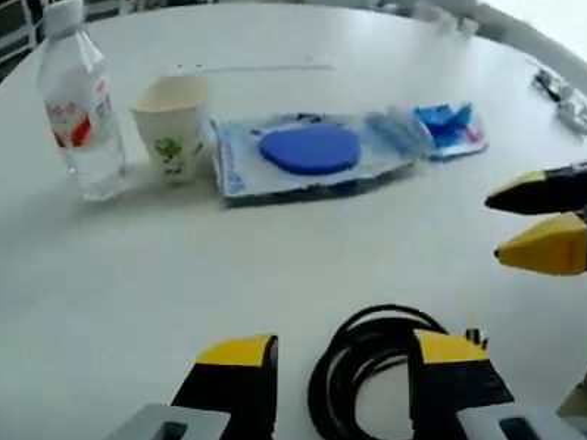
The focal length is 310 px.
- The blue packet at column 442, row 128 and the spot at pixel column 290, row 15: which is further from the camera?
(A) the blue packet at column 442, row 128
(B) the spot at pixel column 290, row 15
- B
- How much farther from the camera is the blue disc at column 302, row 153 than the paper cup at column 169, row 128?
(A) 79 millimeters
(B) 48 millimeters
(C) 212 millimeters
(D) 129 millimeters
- A
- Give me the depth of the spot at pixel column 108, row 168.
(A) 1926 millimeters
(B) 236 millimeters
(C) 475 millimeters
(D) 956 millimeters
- B
